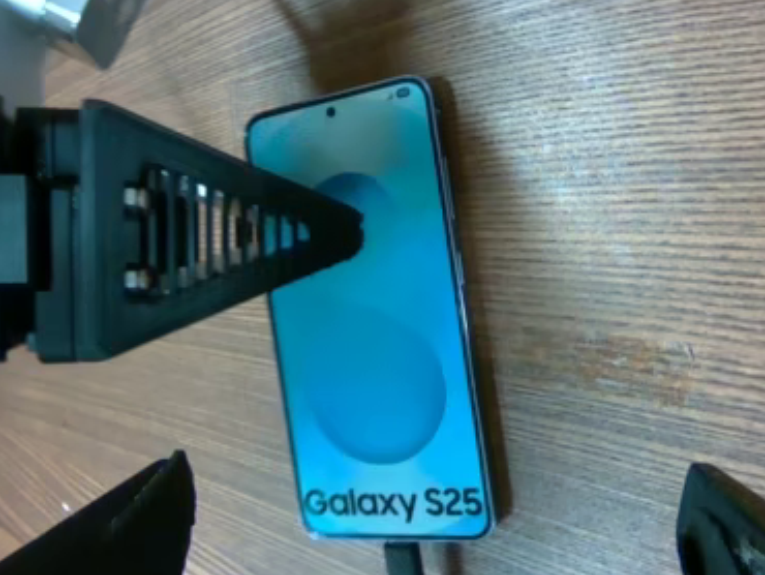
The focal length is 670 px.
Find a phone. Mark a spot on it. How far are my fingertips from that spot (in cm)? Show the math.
Where the fingertips would meet: at (434, 494), depth ~ 9.5 cm
Phone: at (371, 334), depth ~ 21.8 cm
Forward = object depth - fingertip depth = 21.8 - 9.5 = 12.3 cm
Right of the fingertips ~ -2.1 cm
Down from the fingertips ~ -0.7 cm
Total distance = sqrt(forward**2 + right**2 + down**2) = sqrt(12.3**2 + (-2.1)**2 + (-0.7)**2) = 12.5 cm
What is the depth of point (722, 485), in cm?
8.3
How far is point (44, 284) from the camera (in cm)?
16.4
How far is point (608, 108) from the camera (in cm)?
17.7
